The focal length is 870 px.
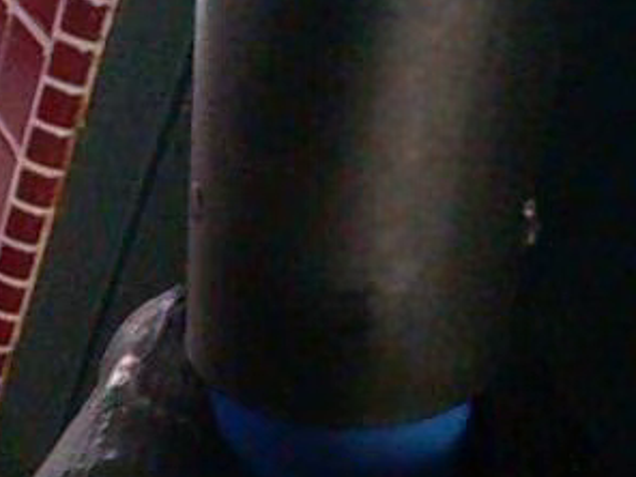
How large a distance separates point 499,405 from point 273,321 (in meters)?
0.020

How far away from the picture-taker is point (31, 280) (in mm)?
358

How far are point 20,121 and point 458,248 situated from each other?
1.057 ft

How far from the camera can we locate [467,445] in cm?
6.6

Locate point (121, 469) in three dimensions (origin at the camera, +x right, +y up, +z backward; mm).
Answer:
(-14, -16, -59)

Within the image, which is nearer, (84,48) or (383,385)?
(383,385)

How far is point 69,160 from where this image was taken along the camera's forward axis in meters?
0.335

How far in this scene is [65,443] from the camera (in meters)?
0.065

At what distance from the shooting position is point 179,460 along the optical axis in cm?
6.1

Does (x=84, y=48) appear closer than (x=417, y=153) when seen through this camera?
No

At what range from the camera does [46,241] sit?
1.147 ft

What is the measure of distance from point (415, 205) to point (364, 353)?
1.0 cm

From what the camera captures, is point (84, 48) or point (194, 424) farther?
point (84, 48)

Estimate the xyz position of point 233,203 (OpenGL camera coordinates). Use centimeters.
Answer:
(-0.6, 0.2, -5.9)

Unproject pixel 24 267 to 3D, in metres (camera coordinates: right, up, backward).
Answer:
(-0.124, -0.012, -0.358)

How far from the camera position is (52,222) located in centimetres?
34.7

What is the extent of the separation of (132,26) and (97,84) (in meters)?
0.027

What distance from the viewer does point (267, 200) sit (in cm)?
5.7

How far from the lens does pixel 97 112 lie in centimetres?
32.4
